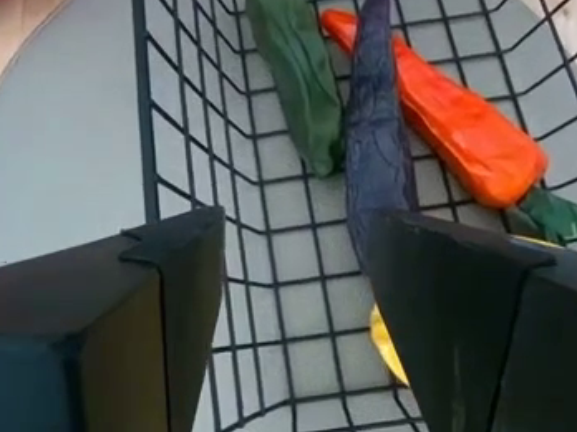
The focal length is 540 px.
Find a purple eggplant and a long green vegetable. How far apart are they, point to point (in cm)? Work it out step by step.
Purple eggplant: pixel (375, 123), depth ≈ 27.5 cm
Long green vegetable: pixel (294, 63), depth ≈ 31.0 cm
Difference across the image ≈ 5.3 cm
Depth difference = 31.0 - 27.5 = 3.5 cm
Straight-line distance = √(difference across the image² + depth difference²) = √(5.3² + 3.5²) = 6.4 cm
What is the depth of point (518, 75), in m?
0.328
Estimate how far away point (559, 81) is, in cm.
32.1
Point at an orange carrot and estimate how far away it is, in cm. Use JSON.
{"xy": [463, 123], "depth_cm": 27.8}
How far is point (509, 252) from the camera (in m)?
0.067
